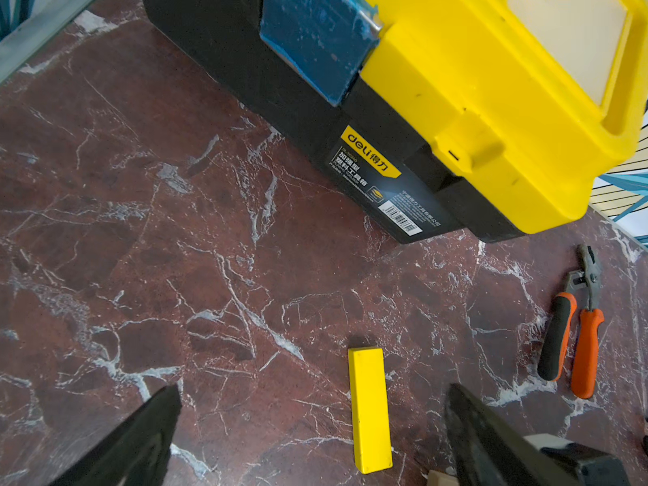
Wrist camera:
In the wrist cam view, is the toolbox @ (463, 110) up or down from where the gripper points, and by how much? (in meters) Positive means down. -0.082
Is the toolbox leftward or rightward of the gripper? right
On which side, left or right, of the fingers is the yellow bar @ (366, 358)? right
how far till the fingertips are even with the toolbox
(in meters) 0.089
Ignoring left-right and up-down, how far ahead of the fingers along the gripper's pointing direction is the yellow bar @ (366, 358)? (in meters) 0.112
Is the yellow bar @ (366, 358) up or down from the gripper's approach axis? down
